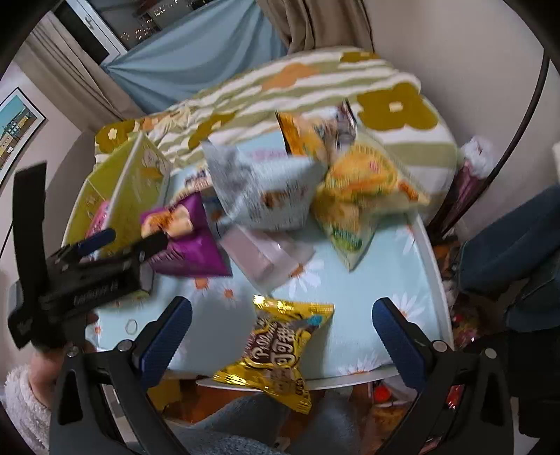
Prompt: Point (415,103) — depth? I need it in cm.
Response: 46.4 cm

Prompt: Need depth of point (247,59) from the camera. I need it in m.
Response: 1.088 m

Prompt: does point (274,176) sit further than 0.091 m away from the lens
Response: Yes

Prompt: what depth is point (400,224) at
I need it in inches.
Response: 8.1 in

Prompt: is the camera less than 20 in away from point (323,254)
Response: Yes

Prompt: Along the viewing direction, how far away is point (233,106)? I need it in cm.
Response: 80.0 cm

